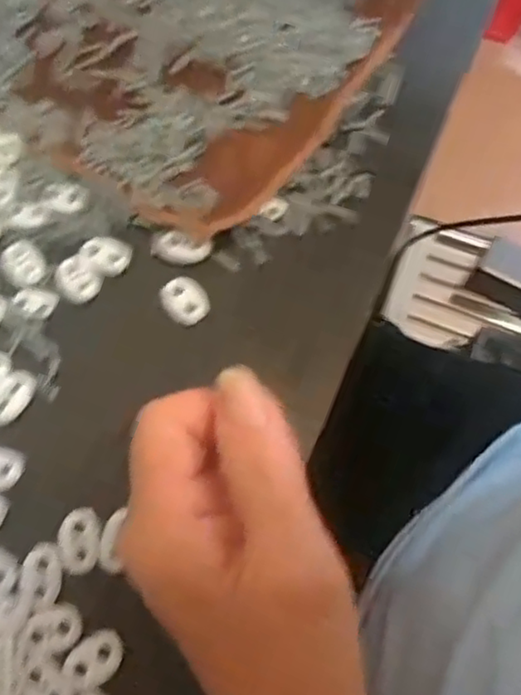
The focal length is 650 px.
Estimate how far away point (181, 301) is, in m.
0.287
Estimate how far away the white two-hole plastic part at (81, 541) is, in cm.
25.2
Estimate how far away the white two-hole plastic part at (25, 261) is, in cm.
30.0
